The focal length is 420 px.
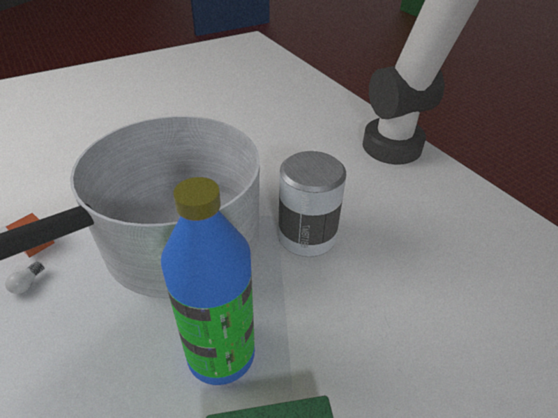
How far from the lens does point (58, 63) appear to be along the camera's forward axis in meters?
2.46

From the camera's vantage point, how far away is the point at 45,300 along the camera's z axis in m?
0.45

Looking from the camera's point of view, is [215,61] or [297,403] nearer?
[297,403]

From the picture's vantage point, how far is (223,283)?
293 millimetres

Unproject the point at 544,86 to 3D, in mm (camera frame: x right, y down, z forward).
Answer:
(1499, -695, 2347)

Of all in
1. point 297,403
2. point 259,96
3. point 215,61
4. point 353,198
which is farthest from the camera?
point 215,61

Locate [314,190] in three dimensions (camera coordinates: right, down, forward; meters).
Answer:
(0.038, -0.019, 0.434)

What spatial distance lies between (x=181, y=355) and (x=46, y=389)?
0.402 feet

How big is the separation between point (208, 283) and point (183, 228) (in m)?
0.04

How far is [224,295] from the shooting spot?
30.1 centimetres

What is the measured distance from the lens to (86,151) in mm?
466

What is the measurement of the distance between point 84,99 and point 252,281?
1.807 ft

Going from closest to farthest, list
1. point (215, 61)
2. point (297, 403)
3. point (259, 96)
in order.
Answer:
point (297, 403)
point (259, 96)
point (215, 61)

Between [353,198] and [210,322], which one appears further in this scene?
[353,198]

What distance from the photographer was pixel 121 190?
21.28 inches

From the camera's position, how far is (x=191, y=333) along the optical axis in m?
0.33

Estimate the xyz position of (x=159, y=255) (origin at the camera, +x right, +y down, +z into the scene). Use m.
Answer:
(-0.118, 0.046, 0.408)

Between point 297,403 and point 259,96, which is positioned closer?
point 297,403

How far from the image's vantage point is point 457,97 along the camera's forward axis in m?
2.23

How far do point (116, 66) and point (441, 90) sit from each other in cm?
67.7

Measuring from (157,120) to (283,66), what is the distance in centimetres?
47.6

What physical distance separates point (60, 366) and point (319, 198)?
0.30m

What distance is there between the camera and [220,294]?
29.8 cm
